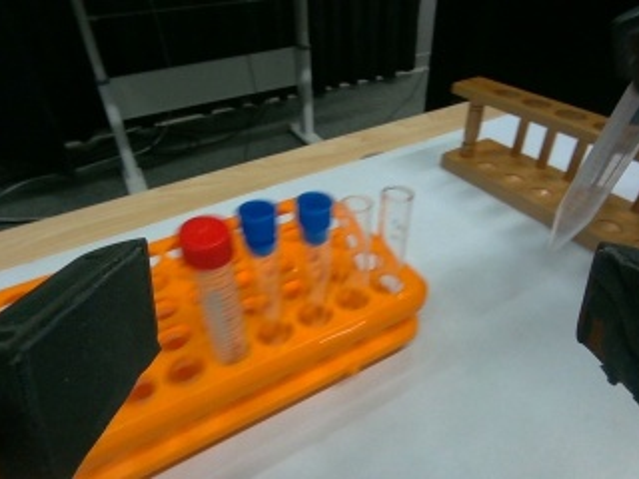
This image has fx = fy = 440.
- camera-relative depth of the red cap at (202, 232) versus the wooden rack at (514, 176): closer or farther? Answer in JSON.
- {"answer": "closer"}
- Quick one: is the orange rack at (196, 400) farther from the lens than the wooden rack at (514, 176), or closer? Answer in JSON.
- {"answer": "closer"}
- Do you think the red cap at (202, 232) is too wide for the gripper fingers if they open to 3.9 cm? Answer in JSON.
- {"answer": false}
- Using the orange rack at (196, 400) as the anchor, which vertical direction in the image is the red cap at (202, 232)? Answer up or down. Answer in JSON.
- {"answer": "up"}
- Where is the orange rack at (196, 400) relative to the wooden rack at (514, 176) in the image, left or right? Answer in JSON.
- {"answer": "left"}
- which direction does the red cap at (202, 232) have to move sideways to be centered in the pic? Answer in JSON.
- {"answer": "right"}
